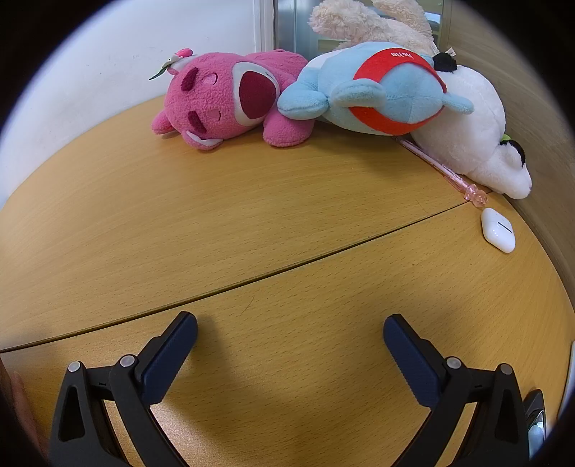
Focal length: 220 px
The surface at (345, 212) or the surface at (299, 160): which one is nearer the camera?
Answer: surface at (345, 212)
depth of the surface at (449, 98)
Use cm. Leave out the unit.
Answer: 11.9
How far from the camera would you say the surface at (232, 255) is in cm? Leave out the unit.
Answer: 14.2
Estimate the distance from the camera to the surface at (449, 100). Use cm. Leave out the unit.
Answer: 12.0
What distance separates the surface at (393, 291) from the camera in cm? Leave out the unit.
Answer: 12.6
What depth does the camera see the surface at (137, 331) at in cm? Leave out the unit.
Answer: 10.8
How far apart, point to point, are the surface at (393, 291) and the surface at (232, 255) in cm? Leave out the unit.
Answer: 10.7
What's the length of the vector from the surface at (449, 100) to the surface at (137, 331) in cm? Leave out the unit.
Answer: 29.6
